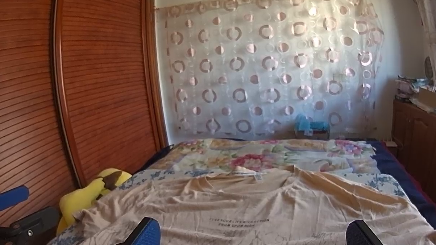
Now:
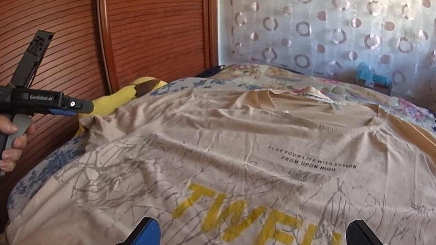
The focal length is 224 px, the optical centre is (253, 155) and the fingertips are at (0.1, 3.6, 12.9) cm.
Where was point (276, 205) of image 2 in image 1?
out of view
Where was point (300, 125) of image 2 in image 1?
[230, 199]
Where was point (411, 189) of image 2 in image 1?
[314, 224]
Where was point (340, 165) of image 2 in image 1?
[258, 221]
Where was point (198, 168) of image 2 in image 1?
[166, 240]
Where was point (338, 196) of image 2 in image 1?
[256, 241]
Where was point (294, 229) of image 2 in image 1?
out of view
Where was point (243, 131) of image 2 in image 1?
[191, 210]
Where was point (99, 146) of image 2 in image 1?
[95, 233]
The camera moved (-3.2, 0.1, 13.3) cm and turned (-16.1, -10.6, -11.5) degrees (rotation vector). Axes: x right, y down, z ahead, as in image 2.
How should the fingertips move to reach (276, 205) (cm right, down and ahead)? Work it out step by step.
Same point in image 1: out of view, so can't triangulate
Depth by eye ≈ 18.7 cm
Right of the camera = (x − centre x) × depth ÷ focal length = (276 − 253) × 18.7 ÷ 224 = 1.9 cm
Down from the camera = (y − centre y) × depth ÷ focal length = (205 − 155) × 18.7 ÷ 224 = 4.2 cm
Offset = (right, down, depth) − fingertips = (1.9, 4.2, 18.7) − (0.1, 3.6, 12.9) = (1.8, 0.6, 5.8) cm
Between the fingers? no
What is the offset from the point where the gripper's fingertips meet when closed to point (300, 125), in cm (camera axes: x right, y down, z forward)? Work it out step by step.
Same point in image 1: (230, 199)
Lens distortion: too large to triangulate
Depth by eye ≈ 28.9 cm
Right of the camera ≈ 6.2 cm
Down from the camera ≈ -4.0 cm
Offset = (right, down, depth) − fingertips = (6.2, -4.0, 28.9) − (0.1, 3.6, 12.9) = (6.1, -7.6, 16.0) cm
Between the fingers? no
